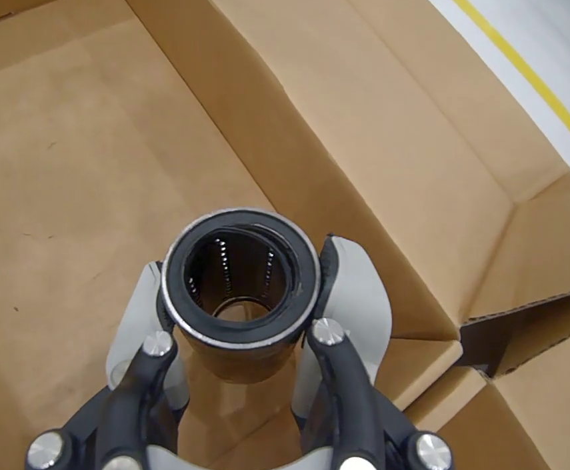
Now find how far the box floor at (6, 190) is from pixel (93, 182). Give it in inches. A rough figure will do. Return JSON.

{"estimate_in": 2}

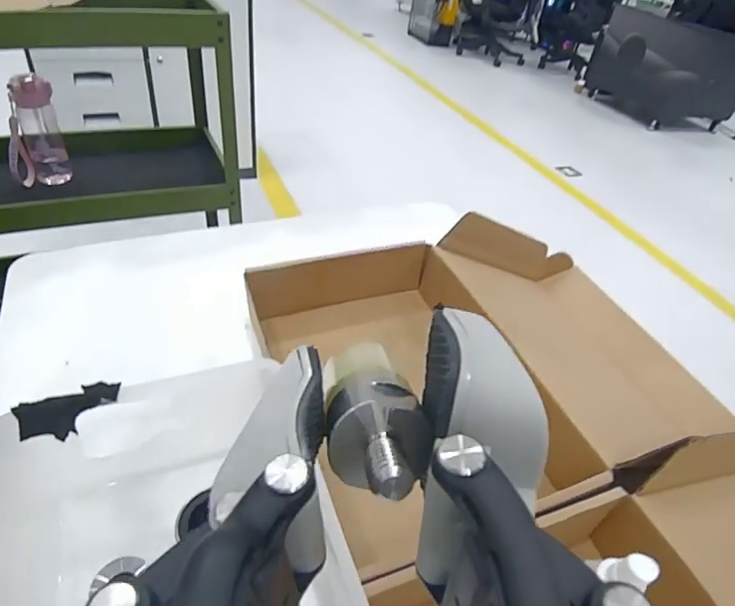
Now find how far pixel (413, 108) is from pixel (493, 9). Give it in inches. A rough figure will do. Return JSON.

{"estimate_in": 82}

